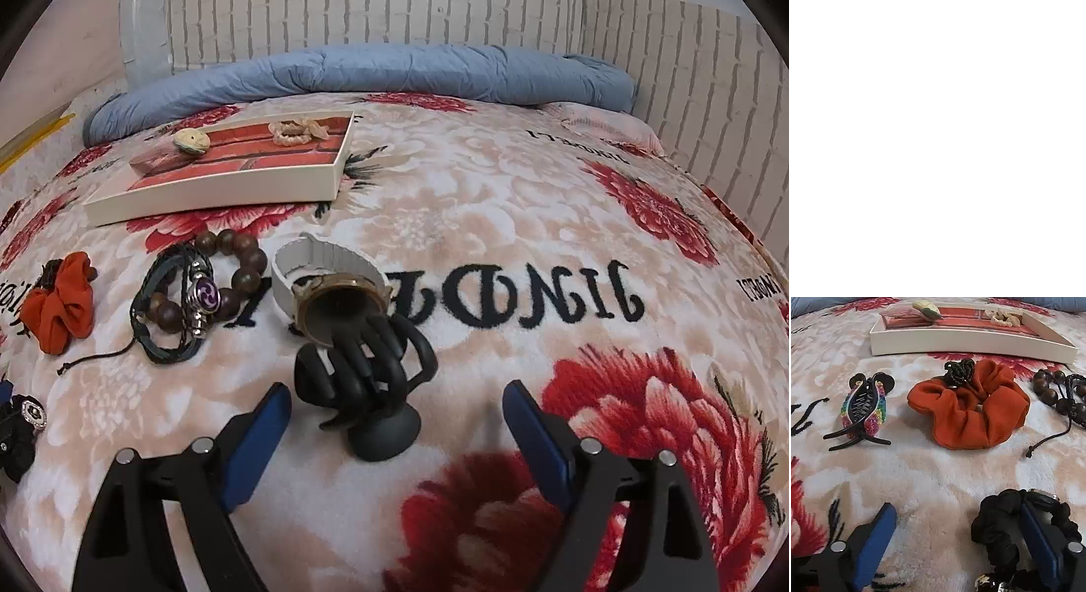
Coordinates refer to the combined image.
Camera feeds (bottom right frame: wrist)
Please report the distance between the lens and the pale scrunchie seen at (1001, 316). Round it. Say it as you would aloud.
Forty centimetres.
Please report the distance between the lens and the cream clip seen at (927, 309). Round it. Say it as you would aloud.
Thirty-four centimetres.
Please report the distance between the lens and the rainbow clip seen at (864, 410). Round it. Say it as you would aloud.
Sixteen centimetres.
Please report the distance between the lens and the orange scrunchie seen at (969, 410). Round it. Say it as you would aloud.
Fifteen centimetres.
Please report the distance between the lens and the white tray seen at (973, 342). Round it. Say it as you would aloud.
Twenty-six centimetres.
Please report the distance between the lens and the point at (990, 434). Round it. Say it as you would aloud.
Fourteen centimetres.
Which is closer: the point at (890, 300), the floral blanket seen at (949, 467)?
The floral blanket seen at (949, 467).
